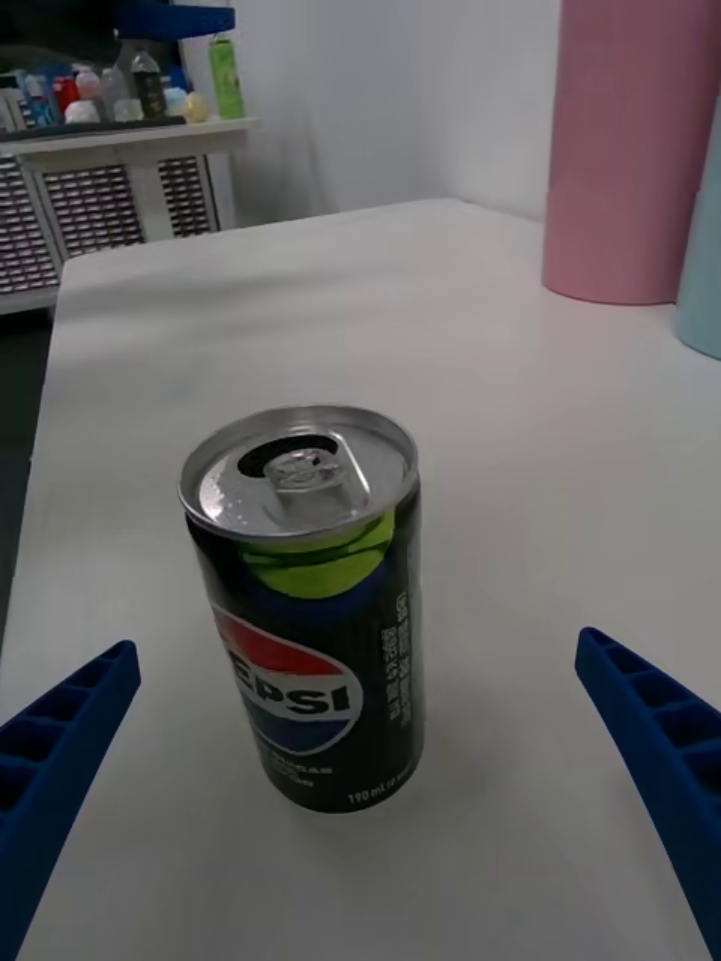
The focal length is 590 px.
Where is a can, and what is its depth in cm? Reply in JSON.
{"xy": [308, 601], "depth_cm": 11.8}
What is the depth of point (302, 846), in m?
0.159
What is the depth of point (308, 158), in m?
1.566
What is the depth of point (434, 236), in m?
0.744
